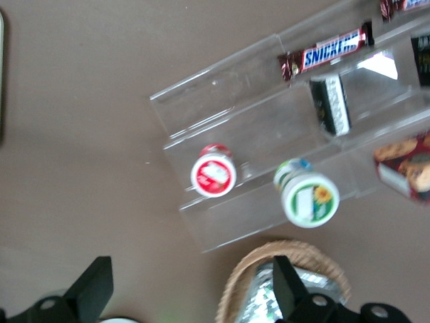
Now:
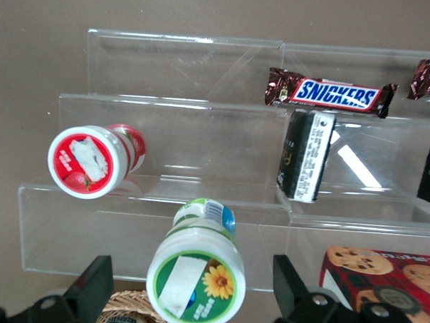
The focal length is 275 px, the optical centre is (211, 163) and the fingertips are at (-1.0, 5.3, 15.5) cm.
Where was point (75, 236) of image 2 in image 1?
[222, 220]
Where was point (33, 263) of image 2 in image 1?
[207, 246]
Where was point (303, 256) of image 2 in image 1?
[361, 164]
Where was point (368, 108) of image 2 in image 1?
[358, 47]
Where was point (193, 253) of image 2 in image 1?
[302, 188]
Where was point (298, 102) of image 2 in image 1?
[307, 69]
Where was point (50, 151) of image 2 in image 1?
[194, 179]
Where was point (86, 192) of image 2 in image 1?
[223, 191]
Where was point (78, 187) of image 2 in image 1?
[217, 191]
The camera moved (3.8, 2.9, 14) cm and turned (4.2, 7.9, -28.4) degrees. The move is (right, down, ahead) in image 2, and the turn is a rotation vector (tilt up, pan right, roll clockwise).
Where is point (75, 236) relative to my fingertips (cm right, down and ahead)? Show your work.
Match in image 1: (222, 220)
Lens distortion: small
Without the rotation = (222, 220) rotated by (-4.2, -7.9, 28.4) degrees = (151, 230)
Disparity in x = 151 - 75 = 76 px
Pixels from centre = 151 - 211 = -60 px
Depth = (focal length · move right - pixels from centre · move ahead) / disparity = (275 · 3.8 - (-60) · 14) / 76 = (1045 - (-840)) / 76 = 1885 / 76 = 24.8 cm
Right of the camera = (x - centre x) · depth / focal length = (75 - 211) · 24.8 / 275 = -12.3 cm
Down from the camera = (y - centre y) · depth / focal length = (236 - 163) · 24.8 / 275 = 6.6 cm
Offset = (right, down, depth) - fingertips = (-12.3, 6.6, 24.8) - (-1.0, 5.3, 15.5) = (-11.3, 1.3, 9.3) cm
Between the fingers? no
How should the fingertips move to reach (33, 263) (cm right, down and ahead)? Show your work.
Match in image 1: (207, 246)
Lens distortion: small
Without the rotation = (207, 246) rotated by (-4.2, -7.9, 28.4) degrees = (124, 248)
Disparity in x = 124 - 33 = 91 px
Pixels from centre = 124 - 211 = -87 px
Depth = (focal length · move right - pixels from centre · move ahead) / disparity = (275 · 3.8 - (-87) · 14) / 91 = (1045 - (-1218)) / 91 = 2263 / 91 = 24.9 cm
Right of the camera ≈ -16.3 cm
Down from the camera ≈ 9.1 cm
Offset = (right, down, depth) - fingertips = (-16.3, 9.1, 24.9) - (-1.0, 5.3, 15.5) = (-15.3, 3.8, 9.4) cm
Between the fingers? no
